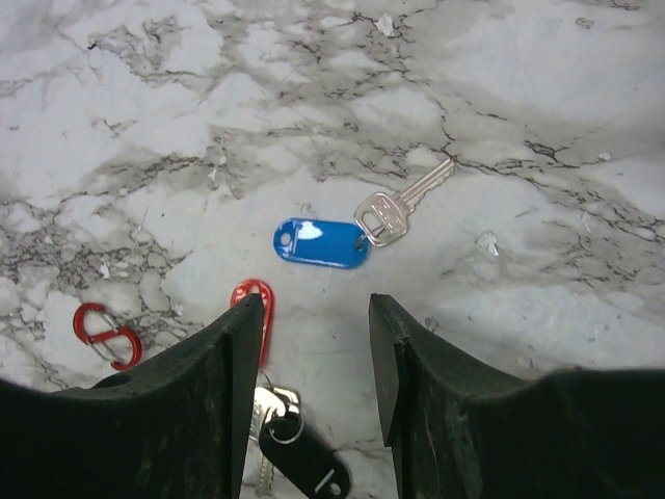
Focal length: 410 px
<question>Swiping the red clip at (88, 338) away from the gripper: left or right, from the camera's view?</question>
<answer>left</answer>
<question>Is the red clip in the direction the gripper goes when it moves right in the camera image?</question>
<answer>no</answer>
